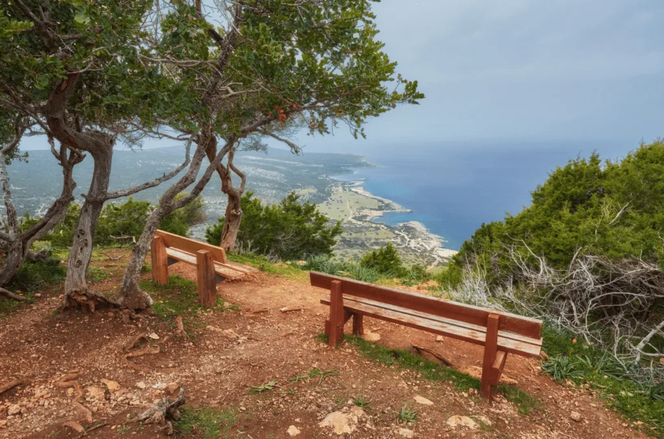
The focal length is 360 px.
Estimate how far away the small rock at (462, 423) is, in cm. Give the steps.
Opposite edges: (445, 422), (478, 424)
Real span ≈ 27.7 cm
Span in the image = √((478 − 445)² + (424 − 422)²) = 33 px
Depth = focal length × real span ÷ span in the image = 360 × 27.7 ÷ 33 = 302.2 cm
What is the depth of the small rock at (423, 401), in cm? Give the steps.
Opposite edges: (414, 397), (433, 405)
Real span ≈ 19.4 cm
Span in the image = √((433 − 414)² + (405 − 397)²) = 21 px
Depth = focal length × real span ÷ span in the image = 360 × 19.4 ÷ 21 = 332.6 cm
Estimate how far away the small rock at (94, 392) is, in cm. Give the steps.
Opposite edges: (87, 392), (104, 392)
Real span ≈ 15.1 cm
Span in the image = 104 − 87 = 17 px
Depth = focal length × real span ÷ span in the image = 360 × 15.1 ÷ 17 = 319.8 cm
